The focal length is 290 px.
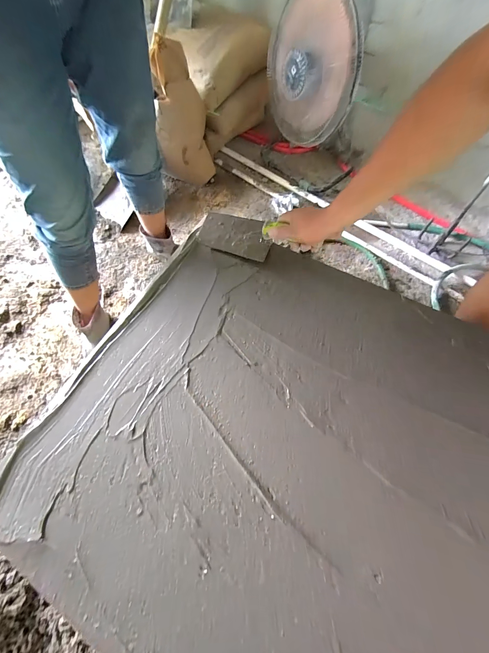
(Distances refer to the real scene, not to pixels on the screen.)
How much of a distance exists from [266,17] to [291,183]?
862mm

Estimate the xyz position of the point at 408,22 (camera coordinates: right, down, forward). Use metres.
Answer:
(0.506, -0.946, 0.897)

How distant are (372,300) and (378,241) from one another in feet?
1.993

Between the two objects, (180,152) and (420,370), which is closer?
(420,370)

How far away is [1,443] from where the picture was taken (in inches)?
32.79

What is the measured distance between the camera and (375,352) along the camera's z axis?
586 mm

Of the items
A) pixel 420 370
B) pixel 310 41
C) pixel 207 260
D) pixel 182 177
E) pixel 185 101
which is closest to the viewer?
pixel 420 370

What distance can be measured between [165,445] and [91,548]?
17.8cm

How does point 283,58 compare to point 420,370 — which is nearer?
point 420,370

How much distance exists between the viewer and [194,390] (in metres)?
0.538

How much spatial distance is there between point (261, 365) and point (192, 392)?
140mm

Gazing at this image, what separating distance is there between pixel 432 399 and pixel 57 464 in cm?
67.4

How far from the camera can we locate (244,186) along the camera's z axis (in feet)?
4.132

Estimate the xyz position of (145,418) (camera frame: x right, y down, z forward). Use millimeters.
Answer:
(-182, 166, 520)

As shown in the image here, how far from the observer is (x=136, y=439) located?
506 mm

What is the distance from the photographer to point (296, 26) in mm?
898

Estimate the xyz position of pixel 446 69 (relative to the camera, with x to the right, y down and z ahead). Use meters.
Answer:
(0.214, -0.274, 0.311)

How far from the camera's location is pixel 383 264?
1.060 meters

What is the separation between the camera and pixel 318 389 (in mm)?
548

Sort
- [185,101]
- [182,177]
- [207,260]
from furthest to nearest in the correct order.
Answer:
1. [182,177]
2. [185,101]
3. [207,260]

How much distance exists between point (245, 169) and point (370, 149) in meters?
0.591

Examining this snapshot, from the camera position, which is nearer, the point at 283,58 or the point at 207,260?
the point at 207,260

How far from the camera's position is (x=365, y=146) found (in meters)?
1.355
